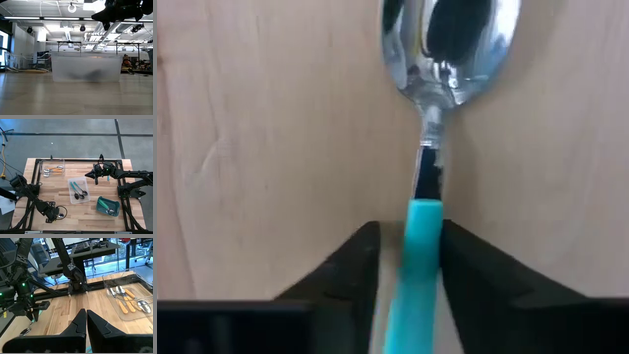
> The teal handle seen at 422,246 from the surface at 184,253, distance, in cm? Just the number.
7.9
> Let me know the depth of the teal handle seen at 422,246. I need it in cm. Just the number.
9.3
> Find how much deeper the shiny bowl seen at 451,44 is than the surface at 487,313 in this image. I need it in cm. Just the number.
2.0
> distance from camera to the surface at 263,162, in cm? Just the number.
10.0
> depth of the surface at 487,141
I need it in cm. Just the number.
10.8
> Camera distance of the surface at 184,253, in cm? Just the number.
10.3
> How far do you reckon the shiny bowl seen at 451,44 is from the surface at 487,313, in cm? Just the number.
6.9
